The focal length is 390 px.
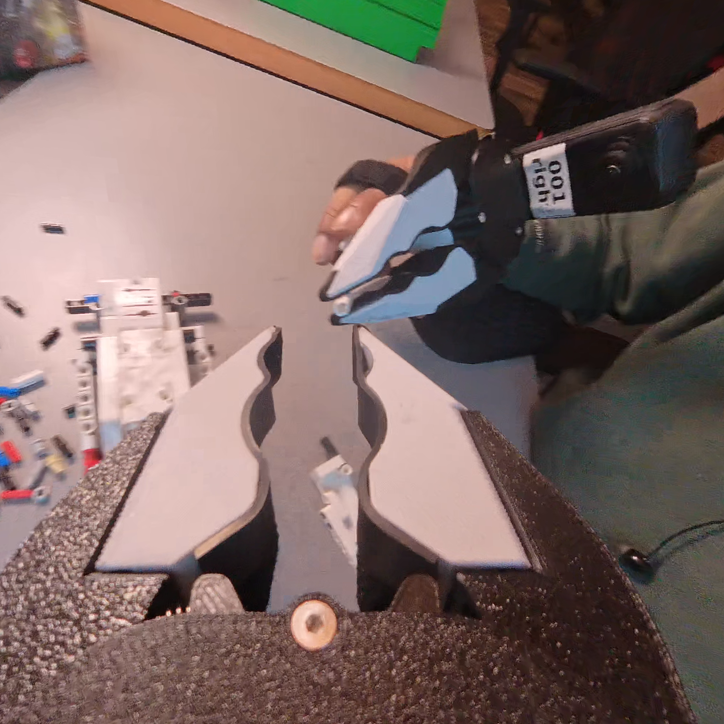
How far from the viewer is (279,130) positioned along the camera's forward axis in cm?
49.2

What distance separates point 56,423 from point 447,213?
0.887 ft

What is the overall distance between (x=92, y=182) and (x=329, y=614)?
43.7 cm

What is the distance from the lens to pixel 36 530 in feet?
0.21

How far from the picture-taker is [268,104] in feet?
1.70

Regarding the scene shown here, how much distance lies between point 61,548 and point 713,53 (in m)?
1.31

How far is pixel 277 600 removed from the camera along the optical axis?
22.9 centimetres

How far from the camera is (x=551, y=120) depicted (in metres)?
0.97

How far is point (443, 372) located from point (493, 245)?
0.15 metres

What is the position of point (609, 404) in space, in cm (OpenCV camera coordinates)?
(18.7, 3.4, 32.1)

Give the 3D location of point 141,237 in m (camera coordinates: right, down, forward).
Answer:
(-0.197, -0.110, 0.336)

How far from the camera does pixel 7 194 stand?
1.022 feet

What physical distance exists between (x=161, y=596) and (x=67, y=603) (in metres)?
0.01

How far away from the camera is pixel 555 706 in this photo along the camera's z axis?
0.151ft

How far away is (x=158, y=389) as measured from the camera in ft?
0.60

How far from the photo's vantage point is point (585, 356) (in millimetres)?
483

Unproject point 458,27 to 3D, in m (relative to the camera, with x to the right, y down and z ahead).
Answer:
(0.183, -0.654, 0.821)

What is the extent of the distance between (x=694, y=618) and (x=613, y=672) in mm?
258
